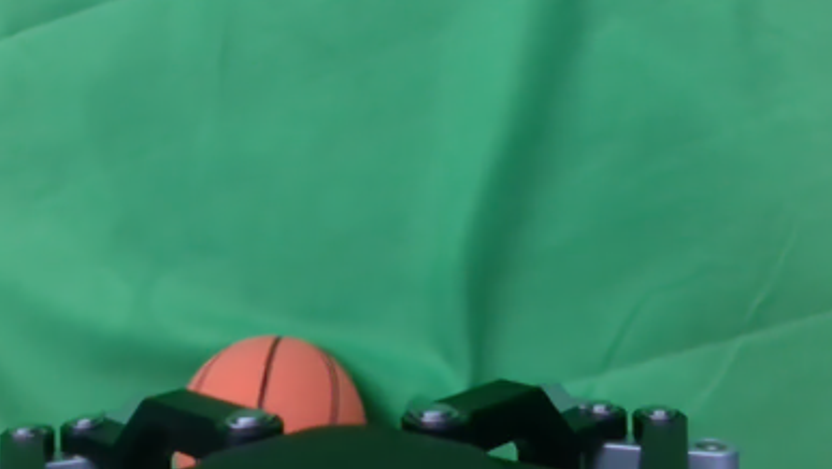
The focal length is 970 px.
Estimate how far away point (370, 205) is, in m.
0.34
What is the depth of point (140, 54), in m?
0.35
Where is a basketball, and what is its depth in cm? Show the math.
Position in the image: (278, 377)
Endpoints: (219, 352), (364, 417)
Apparent span = sqrt((364 - 219)**2 + (417 - 352)**2) = 159 px
Physical span ~ 5.0 cm
Depth = focal length * physical span / apparent span = 970 * 5.0 / 159 = 30.5 cm
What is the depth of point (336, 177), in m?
0.34
